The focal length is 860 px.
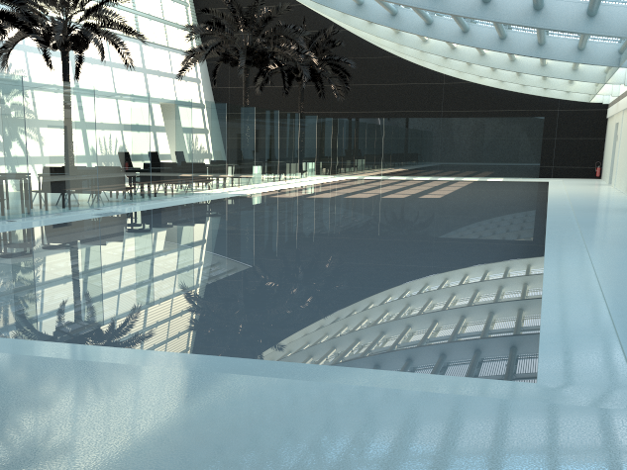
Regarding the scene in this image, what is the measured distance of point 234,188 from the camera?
28673 mm

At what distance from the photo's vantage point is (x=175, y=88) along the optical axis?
40.8 metres

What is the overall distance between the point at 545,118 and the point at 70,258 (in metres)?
33.8

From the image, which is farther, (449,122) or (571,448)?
(449,122)

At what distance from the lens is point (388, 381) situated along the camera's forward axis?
5306 mm

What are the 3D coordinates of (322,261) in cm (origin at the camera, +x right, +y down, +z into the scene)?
(11, 35, 1114)

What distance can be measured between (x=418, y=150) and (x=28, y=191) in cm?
2709

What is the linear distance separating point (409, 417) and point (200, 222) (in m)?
12.7

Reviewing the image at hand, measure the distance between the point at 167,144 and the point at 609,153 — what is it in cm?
2055

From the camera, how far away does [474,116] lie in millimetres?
42344

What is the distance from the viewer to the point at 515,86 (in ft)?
136

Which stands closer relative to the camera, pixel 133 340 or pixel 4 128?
pixel 133 340

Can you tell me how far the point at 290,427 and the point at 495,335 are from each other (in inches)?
117

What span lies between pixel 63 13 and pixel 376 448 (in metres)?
24.3

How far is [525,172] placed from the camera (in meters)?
40.7

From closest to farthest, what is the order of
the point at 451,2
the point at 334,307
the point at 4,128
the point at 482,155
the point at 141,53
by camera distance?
the point at 334,307 < the point at 4,128 < the point at 451,2 < the point at 141,53 < the point at 482,155

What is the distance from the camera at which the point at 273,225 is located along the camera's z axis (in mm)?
16341

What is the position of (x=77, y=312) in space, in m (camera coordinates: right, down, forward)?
(-2.07, 0.66, 7.45)

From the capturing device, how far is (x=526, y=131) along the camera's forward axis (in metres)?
40.6

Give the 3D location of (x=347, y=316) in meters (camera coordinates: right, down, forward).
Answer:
(0.29, 0.70, 7.50)

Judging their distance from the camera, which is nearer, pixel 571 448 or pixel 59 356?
pixel 571 448

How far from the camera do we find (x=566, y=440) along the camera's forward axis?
165 inches

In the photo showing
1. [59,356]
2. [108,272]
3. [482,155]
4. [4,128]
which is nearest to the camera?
[59,356]
